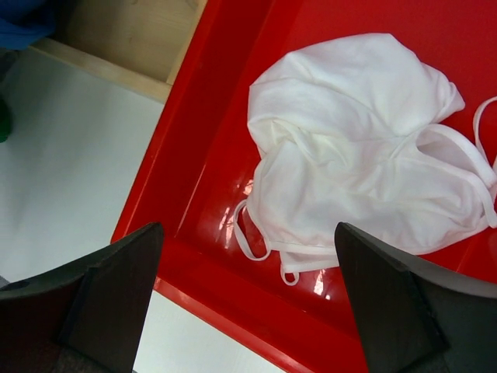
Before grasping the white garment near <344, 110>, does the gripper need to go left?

No

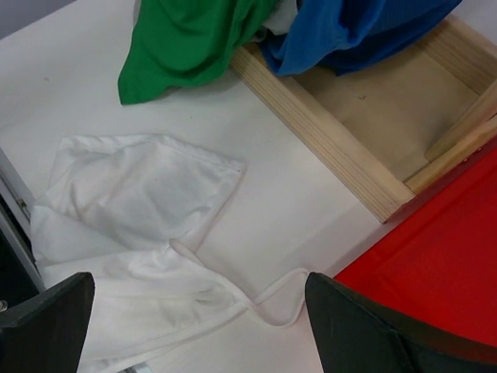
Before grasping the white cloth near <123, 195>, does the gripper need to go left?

Yes

